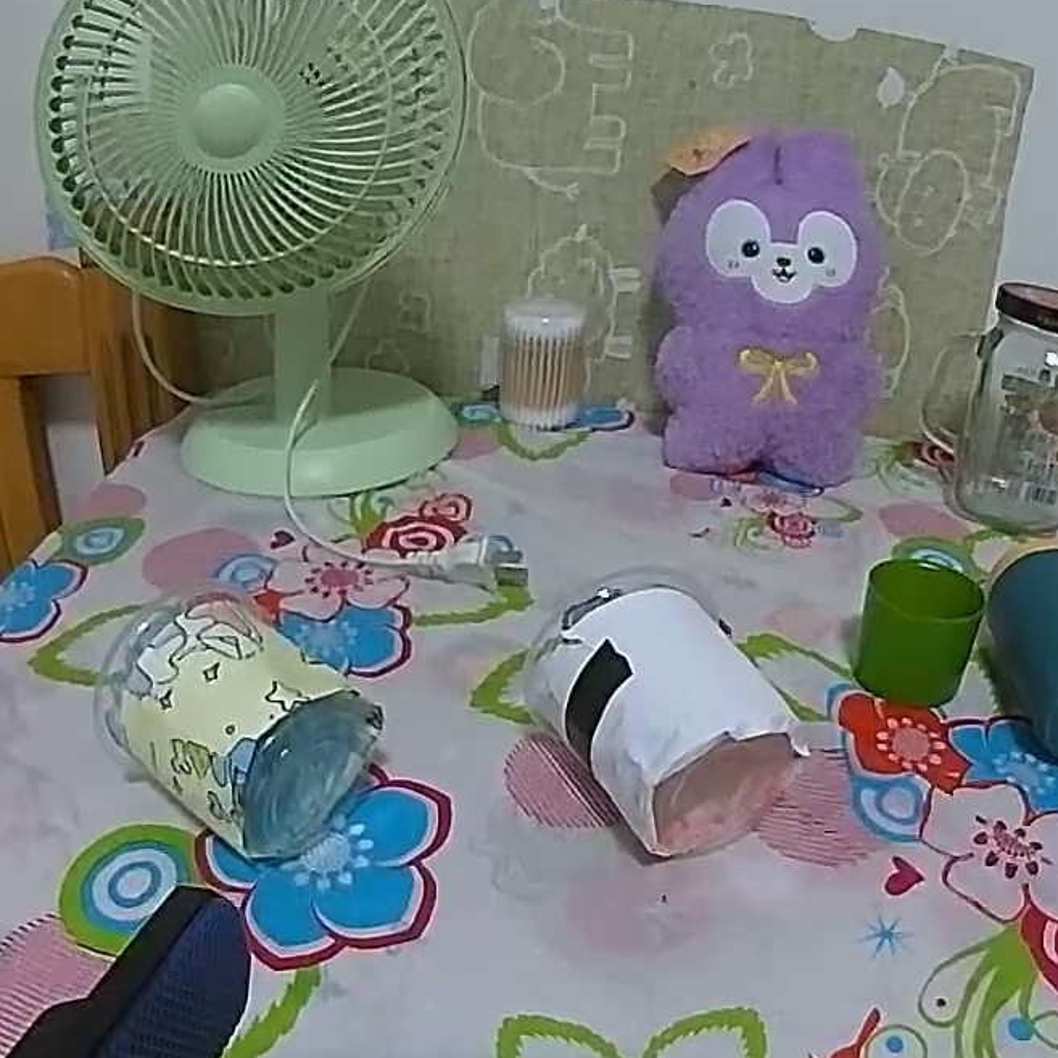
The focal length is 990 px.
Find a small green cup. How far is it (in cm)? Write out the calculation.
Location: (920, 630)
Edges: (860, 616), (977, 637)
Size in the image = √((977 - 860)² + (637 - 616)²) = 119 px
Real size ≈ 5.1 cm
Distance = focal length · real size / size in the image = 990 · 5.1 / 119 = 42.4 cm
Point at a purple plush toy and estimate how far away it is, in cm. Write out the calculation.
Location: (770, 305)
Edges: (660, 303), (874, 311)
Size in the image = √((874 - 660)² + (311 - 303)²) = 214 px
Real size ≈ 13.1 cm
Distance = focal length · real size / size in the image = 990 · 13.1 / 214 = 60.6 cm
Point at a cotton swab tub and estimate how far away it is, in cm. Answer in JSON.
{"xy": [541, 364], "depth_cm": 62.0}
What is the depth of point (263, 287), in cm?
45.2
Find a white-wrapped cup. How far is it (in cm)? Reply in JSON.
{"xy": [662, 719], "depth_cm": 29.7}
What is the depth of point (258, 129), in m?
0.39
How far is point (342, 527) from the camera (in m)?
0.51
